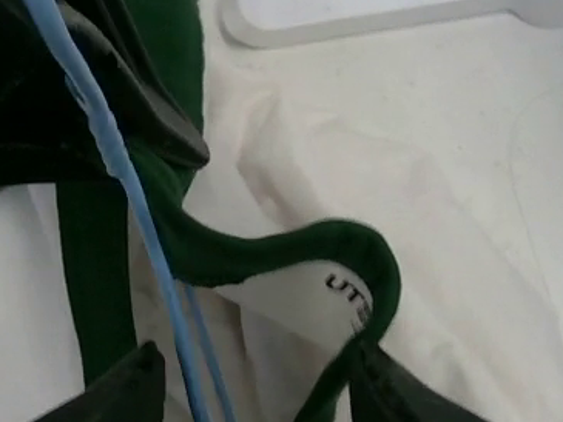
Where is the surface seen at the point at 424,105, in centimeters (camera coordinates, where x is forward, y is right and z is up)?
(33.4, 7.7, 5.6)

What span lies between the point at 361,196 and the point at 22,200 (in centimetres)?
18.0

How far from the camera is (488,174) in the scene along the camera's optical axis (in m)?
0.321

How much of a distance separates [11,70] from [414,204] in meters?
0.243

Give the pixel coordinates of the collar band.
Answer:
(270, 259)

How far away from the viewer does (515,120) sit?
331 mm

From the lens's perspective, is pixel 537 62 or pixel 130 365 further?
pixel 537 62

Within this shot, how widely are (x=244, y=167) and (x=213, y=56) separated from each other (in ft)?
0.226

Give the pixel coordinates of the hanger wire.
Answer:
[94, 107]

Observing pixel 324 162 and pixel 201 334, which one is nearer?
pixel 201 334

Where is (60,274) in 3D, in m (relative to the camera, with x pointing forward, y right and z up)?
(0.309, -0.114, -0.033)

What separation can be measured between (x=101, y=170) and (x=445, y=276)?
19.7 cm

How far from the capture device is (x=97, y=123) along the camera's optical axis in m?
0.140

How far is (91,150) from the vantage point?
15.5 cm

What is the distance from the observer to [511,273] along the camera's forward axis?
30.6cm

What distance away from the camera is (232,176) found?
12.39 inches

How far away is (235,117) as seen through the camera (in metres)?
0.330

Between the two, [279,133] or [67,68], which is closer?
[67,68]

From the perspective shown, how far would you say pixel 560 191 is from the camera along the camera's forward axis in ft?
1.043
